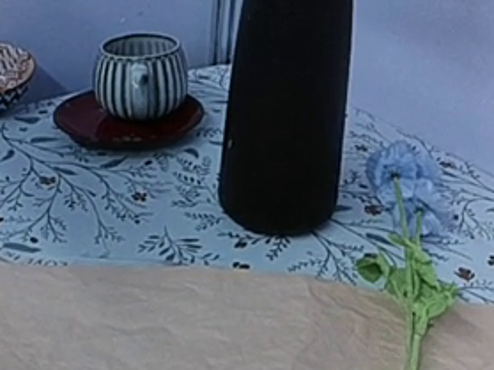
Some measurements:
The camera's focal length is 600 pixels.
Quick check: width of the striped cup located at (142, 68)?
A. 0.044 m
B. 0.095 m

B.

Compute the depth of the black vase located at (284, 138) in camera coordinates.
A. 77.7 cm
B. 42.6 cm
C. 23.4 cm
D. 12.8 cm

B.

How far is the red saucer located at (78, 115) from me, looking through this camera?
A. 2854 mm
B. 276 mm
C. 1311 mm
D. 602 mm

D.

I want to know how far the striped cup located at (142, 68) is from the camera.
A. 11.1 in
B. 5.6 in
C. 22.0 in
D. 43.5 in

C.

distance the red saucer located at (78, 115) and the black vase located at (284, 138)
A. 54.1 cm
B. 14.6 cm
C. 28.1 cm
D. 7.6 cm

C.

